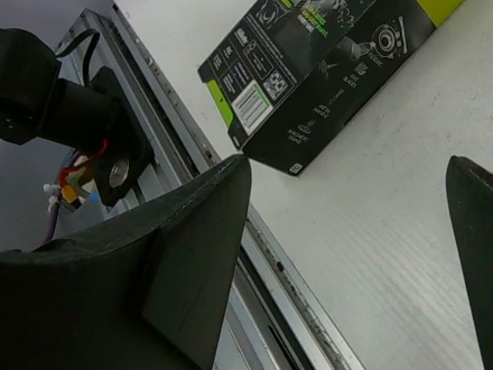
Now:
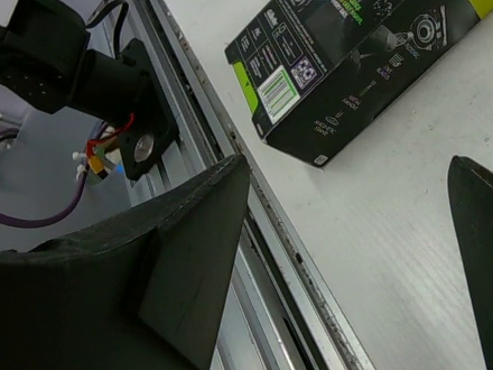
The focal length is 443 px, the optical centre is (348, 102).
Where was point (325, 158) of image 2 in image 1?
[300, 166]
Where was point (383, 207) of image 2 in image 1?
[358, 208]
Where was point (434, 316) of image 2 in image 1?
[410, 304]
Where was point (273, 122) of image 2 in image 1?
[249, 134]
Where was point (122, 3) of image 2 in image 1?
[93, 34]
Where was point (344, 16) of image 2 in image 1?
[310, 30]
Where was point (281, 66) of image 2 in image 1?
[254, 81]
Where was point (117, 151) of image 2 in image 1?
[90, 179]
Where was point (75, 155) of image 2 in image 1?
[46, 186]
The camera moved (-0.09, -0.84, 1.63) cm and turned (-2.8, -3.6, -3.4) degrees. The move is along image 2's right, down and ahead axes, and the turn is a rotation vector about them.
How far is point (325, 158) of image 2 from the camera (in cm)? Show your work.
Same point in image 1: (300, 166)
Lens distortion: small
Corrected for the turn = (300, 166) rotated by (2.8, 3.6, 3.4) degrees = (325, 142)
Parallax in y = 142 - 158 = -16 px
Pixels from centre = 142 - 102 = 40 px
Depth = (focal length * move down - pixels from centre * move ahead) / parallax = (443 * (-0.84) - 40 * 1.63) / (-16) = (-372.12 - 65.2) / (-16) = -437.32 / (-16) = 27.3 cm
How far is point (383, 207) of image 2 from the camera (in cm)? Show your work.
Same point in image 1: (358, 208)
Lens distortion: small
Corrected for the turn = (358, 208) rotated by (2.8, 3.6, 3.4) degrees = (380, 187)
Parallax in y = 187 - 207 = -20 px
Pixels from centre = 187 - 102 = 85 px
Depth = (focal length * move down - pixels from centre * move ahead) / parallax = (443 * (-0.84) - 85 * 1.63) / (-20) = (-372.12 - 138.55) / (-20) = -510.67 / (-20) = 25.5 cm
